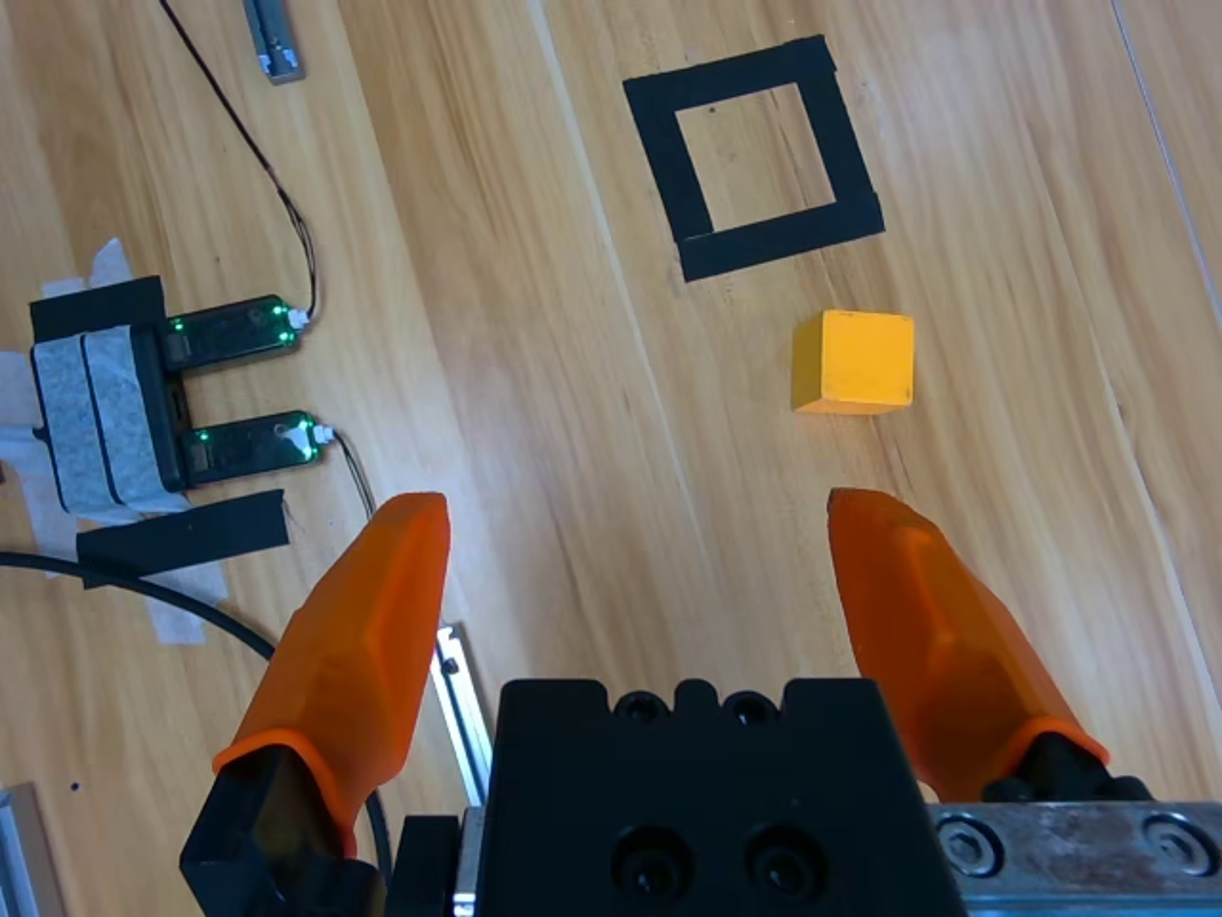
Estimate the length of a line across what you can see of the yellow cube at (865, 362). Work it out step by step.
Physical span: about 5.0 cm
Edge pixels: (795, 360), (913, 365)
Span in pixels = sqrt((913 - 795)^2 + (365 - 360)^2) = 118 px
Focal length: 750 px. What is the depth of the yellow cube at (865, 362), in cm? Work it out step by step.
Depth = focal length * physical span / span in pixels = 750 * 5.0 / 118 = 31.8 cm
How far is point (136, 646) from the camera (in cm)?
31.9
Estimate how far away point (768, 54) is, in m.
0.36
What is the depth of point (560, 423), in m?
0.34
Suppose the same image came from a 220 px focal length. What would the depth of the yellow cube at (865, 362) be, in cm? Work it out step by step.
Depth = focal length * physical span / span in pixels = 220 * 5.0 / 118 = 9.3 cm
